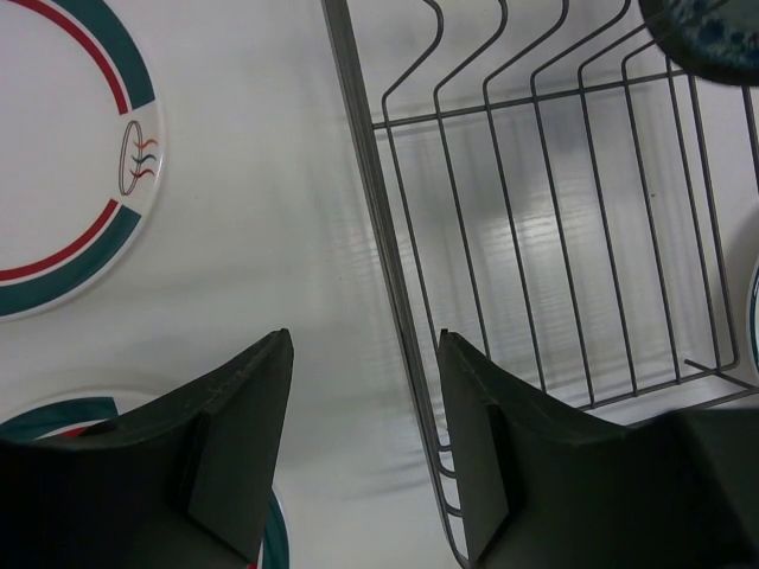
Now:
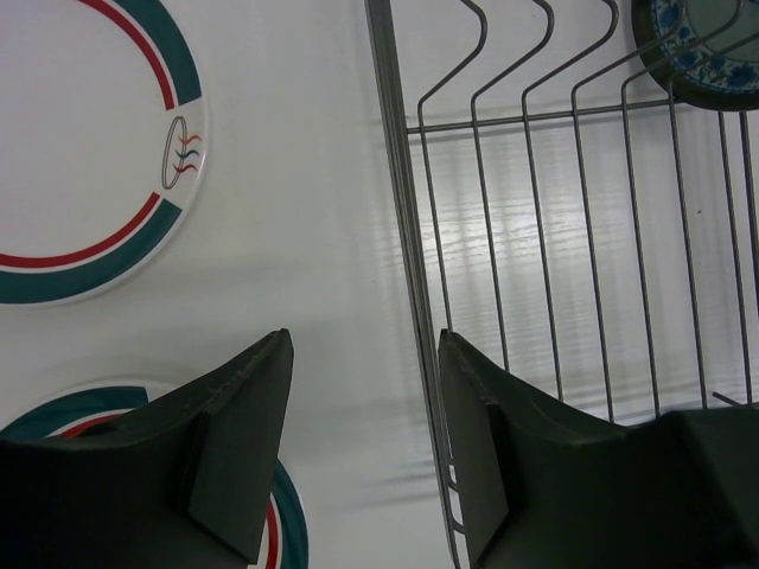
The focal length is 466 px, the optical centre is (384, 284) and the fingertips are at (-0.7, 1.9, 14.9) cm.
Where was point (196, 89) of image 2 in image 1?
[149, 93]
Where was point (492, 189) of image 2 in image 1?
[461, 180]
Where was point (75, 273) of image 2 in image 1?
[31, 285]
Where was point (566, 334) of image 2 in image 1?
[541, 318]
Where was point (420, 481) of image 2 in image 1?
[409, 470]
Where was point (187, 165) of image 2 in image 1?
[145, 170]
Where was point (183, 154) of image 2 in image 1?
[139, 159]
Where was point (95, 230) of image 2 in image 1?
[52, 240]
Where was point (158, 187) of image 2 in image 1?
[115, 193]
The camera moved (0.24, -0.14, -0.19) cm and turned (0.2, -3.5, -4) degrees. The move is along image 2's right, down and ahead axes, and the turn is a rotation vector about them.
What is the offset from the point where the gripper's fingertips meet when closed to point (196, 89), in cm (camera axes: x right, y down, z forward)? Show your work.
Same point in image 1: (149, 93)
Lens distortion: small
With the camera's turn undone = (149, 93) rotated by (-0.2, 3.5, 4) degrees = (197, 86)
Parallax in y = 86 - 89 = -3 px, too small to triangulate
Estimated depth ~ 25.6 cm
Right of the camera ~ -10.4 cm
Down from the camera ~ -10.9 cm
Offset = (right, down, depth) - fingertips = (-10.4, -10.9, 25.6) - (-0.7, 1.9, 14.9) = (-9.7, -12.8, 10.7) cm
Would the fingertips close on that exact spot? no
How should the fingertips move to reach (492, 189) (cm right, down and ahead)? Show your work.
Same point in image 1: (461, 180)
Lens distortion: small
With the camera's turn undone = (461, 180) rotated by (-0.2, 3.5, 4) degrees = (498, 187)
Parallax in x = 498 - 492 = 6 px, too small to triangulate
Estimated depth ~ 28.7 cm
Right of the camera = (x - centre x) * depth / focal length = (492 - 384) * 28.7 / 466 = 6.7 cm
Down from the camera = (y - centre y) * depth / focal length = (189 - 284) * 28.7 / 466 = -5.9 cm
Offset = (right, down, depth) - fingertips = (6.7, -5.9, 28.7) - (-0.7, 1.9, 14.9) = (7.4, -7.8, 13.8) cm
Would the fingertips close on that exact spot? no
